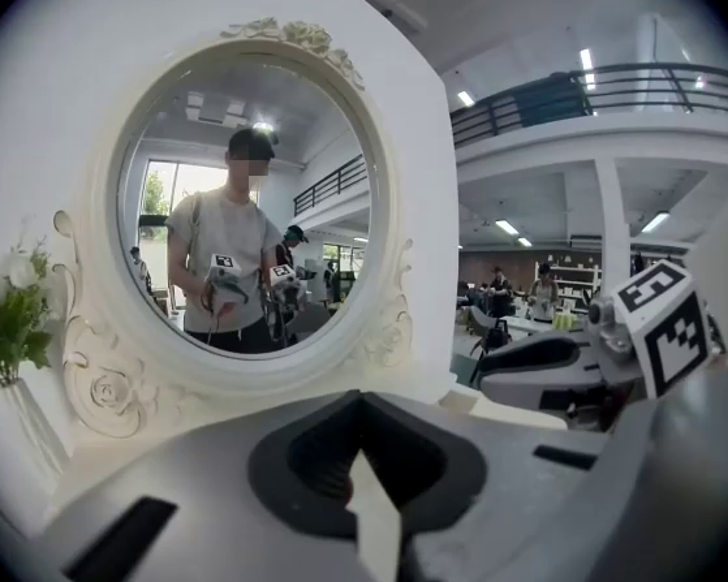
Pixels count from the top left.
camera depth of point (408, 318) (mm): 472
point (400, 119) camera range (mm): 412
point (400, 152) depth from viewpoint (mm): 416
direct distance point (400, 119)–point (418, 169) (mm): 144
